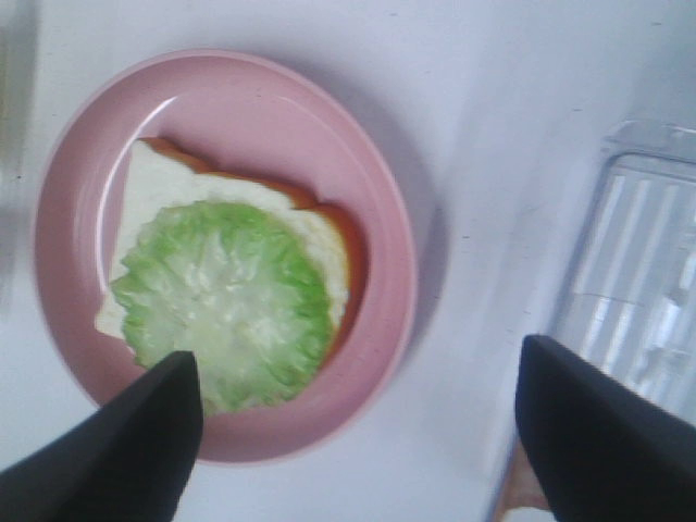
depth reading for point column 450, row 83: 256 mm
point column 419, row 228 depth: 272 mm
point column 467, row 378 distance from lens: 279 mm
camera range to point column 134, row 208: 283 mm
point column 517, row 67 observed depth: 248 mm
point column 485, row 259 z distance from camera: 266 mm
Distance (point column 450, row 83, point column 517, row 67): 30 mm
